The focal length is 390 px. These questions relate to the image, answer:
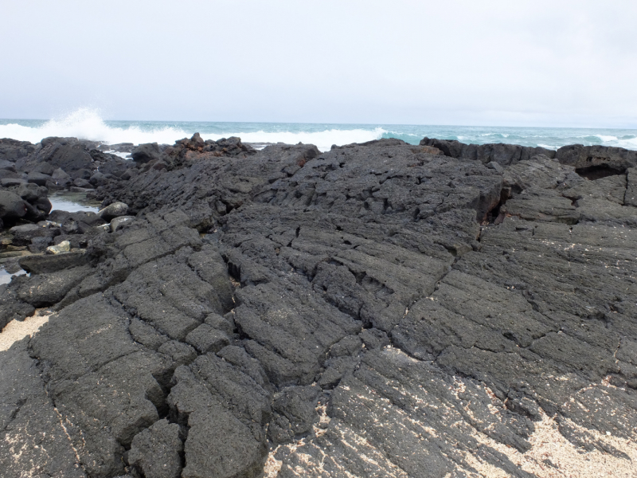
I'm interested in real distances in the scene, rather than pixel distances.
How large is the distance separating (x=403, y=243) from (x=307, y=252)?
1537mm

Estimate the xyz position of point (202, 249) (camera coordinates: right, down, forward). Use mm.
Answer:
(-2014, 187, 6777)

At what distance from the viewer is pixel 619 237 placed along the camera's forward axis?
5711mm

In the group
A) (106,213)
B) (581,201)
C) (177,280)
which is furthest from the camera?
(106,213)

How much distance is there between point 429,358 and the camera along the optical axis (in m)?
4.25

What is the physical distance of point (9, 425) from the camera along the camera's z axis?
11.4 ft

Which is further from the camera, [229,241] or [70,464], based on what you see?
[229,241]

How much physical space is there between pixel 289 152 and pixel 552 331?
343 inches

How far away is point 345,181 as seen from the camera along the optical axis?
8.67 metres

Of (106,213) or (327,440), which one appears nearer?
(327,440)

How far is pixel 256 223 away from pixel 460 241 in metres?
3.98

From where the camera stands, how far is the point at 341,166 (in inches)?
379

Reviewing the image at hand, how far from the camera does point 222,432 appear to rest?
329 cm

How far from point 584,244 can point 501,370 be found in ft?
9.22

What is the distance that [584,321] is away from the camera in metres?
4.48

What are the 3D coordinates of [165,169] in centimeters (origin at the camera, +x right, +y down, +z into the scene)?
(-580, -264, 1477)

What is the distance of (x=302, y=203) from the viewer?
340 inches

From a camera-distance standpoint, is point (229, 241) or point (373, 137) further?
point (373, 137)

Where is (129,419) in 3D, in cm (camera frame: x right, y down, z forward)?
(-168, 160, 346)

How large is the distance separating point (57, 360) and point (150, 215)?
188 inches

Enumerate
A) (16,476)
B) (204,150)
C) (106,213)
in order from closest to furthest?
(16,476) → (106,213) → (204,150)

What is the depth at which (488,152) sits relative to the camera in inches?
404

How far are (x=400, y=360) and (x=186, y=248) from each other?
4.25 metres
